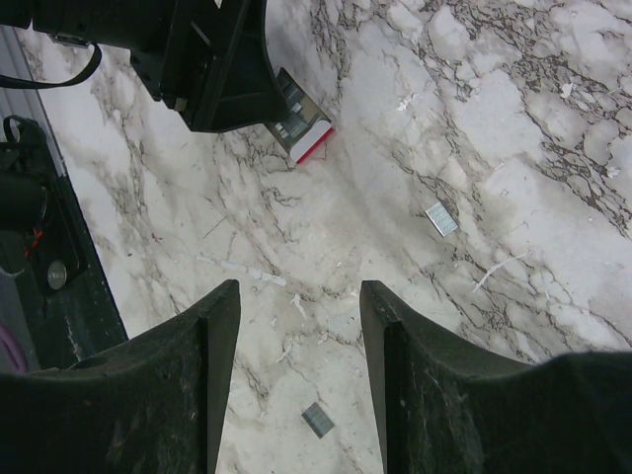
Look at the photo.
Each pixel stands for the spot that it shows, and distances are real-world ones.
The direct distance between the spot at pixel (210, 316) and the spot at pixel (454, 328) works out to 18.8 cm.
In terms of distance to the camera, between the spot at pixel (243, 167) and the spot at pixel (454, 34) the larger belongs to the spot at pixel (243, 167).
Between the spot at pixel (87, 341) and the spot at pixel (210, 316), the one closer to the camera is the spot at pixel (210, 316).
